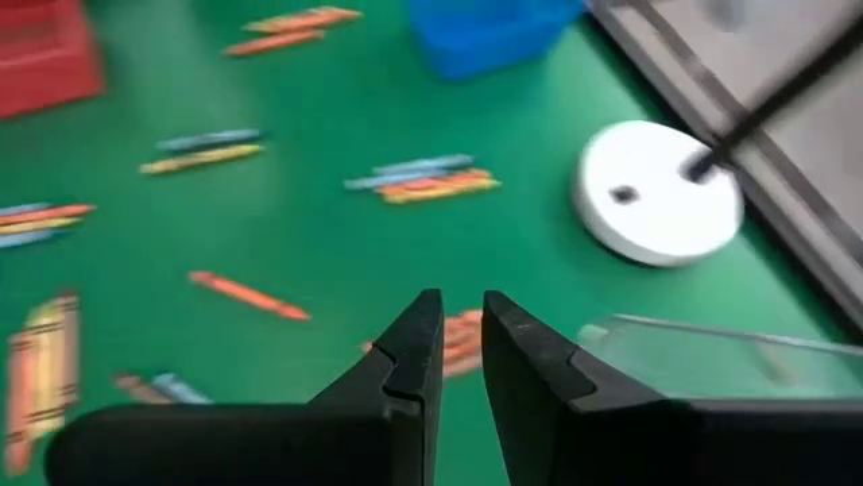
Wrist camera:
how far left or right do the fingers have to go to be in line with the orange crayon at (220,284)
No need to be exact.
For the orange crayon at (220,284): 17 cm left.

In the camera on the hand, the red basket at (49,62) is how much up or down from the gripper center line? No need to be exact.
It's 7 cm up.

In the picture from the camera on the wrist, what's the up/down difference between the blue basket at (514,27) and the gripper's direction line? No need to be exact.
9 cm up in the tool frame.

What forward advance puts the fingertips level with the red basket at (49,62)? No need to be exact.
Roughly 29 cm.

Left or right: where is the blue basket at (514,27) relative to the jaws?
Right!

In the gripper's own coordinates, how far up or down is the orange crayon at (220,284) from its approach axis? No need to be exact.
You'd move 9 cm down.

